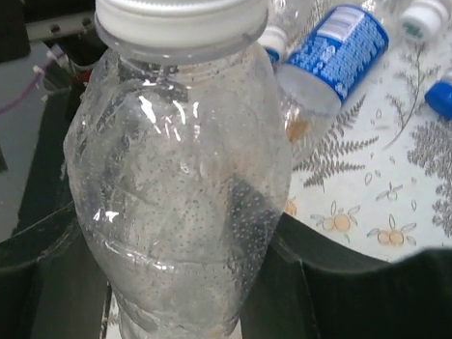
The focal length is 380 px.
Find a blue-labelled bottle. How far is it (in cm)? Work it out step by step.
Pixel: (322, 72)
Opposite edges: (311, 31), (367, 73)
Span in pixels = sqrt((367 - 311)^2 + (73 - 31)^2) = 70 px
True span: about 5.7 cm
Distance = focal length * true span / span in pixels = 380 * 5.7 / 70 = 30.9 cm
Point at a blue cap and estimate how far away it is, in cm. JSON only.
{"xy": [445, 98], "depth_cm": 27.2}
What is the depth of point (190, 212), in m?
0.074
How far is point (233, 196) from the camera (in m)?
0.075
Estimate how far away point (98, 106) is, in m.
0.078
